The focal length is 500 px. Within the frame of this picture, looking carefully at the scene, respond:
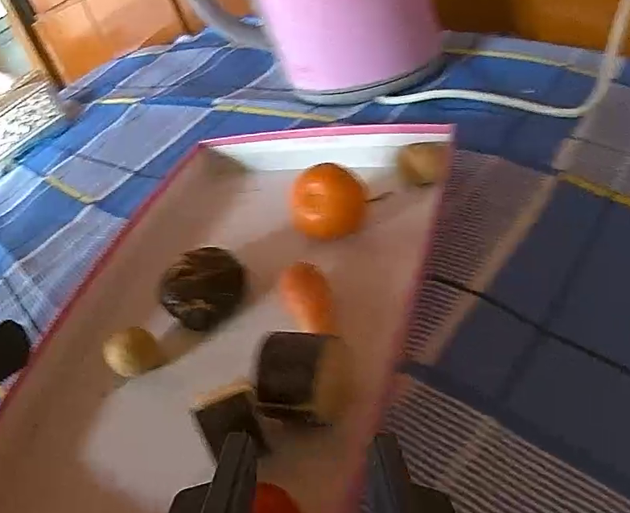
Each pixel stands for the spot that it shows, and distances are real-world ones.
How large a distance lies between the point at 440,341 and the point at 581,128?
202 mm

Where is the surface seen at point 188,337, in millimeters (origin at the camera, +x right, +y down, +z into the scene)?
(-66, 41, 248)

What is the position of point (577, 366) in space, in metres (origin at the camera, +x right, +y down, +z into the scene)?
(0.110, 0.043, 0.183)

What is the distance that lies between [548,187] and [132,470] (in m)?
0.266

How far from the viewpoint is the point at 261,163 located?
0.344m

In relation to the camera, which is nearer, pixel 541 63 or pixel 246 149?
pixel 246 149

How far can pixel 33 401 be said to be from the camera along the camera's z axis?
22.9cm

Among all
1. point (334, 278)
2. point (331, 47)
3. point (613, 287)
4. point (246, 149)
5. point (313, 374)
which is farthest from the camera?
point (331, 47)

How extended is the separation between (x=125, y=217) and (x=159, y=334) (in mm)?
157

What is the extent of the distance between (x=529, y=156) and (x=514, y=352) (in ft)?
0.481

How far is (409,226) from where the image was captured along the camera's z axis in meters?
0.264

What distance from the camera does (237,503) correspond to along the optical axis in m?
0.084

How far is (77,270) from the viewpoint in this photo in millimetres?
335

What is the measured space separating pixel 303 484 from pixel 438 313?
0.097 meters

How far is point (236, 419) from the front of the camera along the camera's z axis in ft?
0.551

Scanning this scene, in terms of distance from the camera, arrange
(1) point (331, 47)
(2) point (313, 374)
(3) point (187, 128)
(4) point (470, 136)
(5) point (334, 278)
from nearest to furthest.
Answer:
(2) point (313, 374), (5) point (334, 278), (4) point (470, 136), (1) point (331, 47), (3) point (187, 128)

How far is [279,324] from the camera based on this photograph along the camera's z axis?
0.238 metres

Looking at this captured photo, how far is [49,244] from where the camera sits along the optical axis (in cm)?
39.3

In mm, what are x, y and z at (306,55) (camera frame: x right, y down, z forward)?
(-6, -165, 384)

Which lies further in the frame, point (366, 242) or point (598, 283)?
point (366, 242)

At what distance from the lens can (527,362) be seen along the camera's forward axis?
0.625ft

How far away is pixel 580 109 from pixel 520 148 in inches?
2.75

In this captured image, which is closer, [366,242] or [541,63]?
[366,242]
